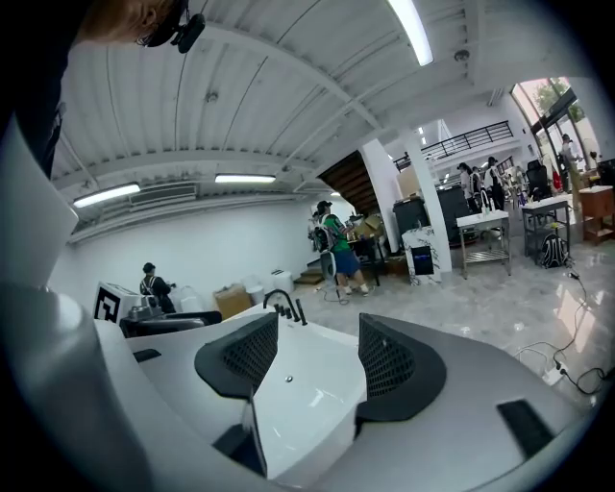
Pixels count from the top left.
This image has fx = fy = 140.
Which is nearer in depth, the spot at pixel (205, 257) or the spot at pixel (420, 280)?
spot at pixel (420, 280)
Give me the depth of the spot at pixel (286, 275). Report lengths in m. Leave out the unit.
3.49
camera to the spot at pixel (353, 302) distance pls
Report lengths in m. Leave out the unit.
2.13
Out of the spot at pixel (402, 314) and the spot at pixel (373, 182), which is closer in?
spot at pixel (402, 314)
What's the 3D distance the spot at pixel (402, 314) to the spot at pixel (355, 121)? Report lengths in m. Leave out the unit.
3.07
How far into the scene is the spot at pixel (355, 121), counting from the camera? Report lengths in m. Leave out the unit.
2.06
